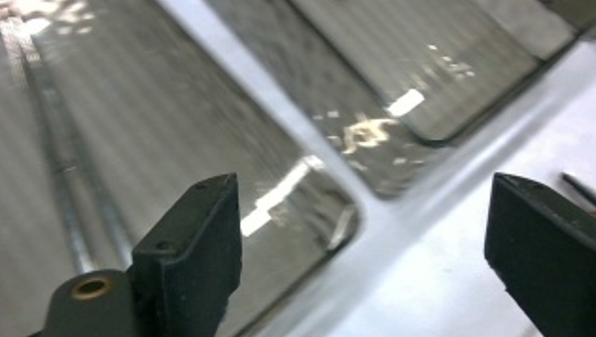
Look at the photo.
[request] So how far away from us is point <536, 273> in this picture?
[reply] 7.9 cm.
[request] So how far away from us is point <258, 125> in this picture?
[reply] 17.0 cm.
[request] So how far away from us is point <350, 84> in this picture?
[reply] 17.0 cm.
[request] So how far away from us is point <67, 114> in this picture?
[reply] 23.7 cm.
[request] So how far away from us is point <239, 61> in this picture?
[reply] 25.4 cm.
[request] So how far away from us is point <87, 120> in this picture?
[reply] 23.6 cm.
